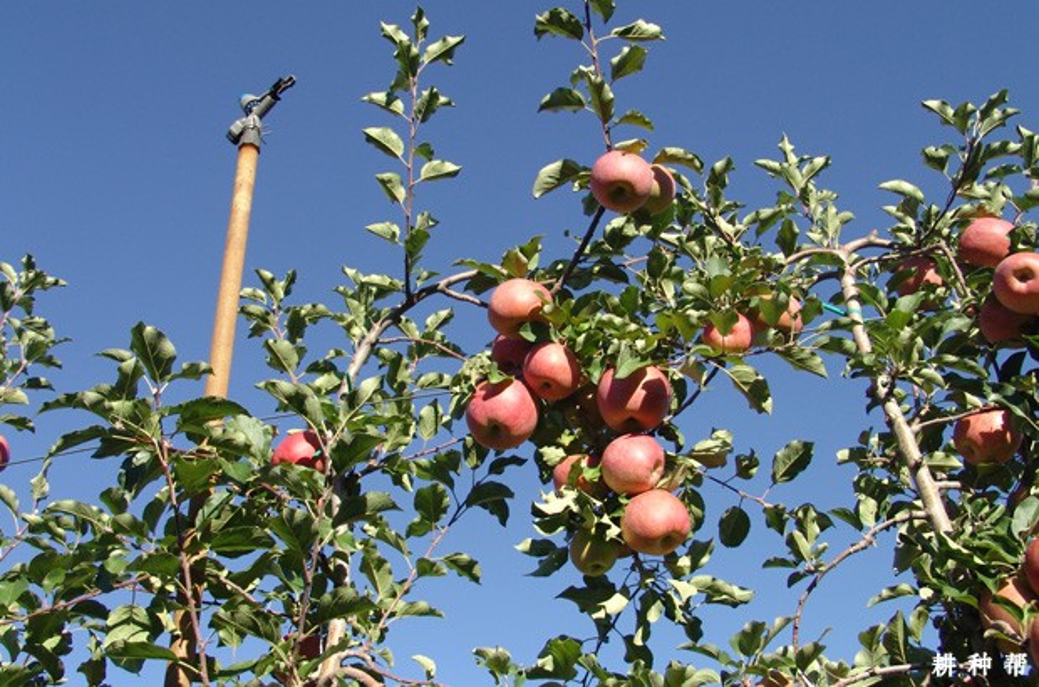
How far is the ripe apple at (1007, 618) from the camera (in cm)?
257.6
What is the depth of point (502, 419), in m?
2.920
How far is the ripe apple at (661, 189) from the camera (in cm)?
312.5
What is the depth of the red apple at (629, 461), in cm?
279.1
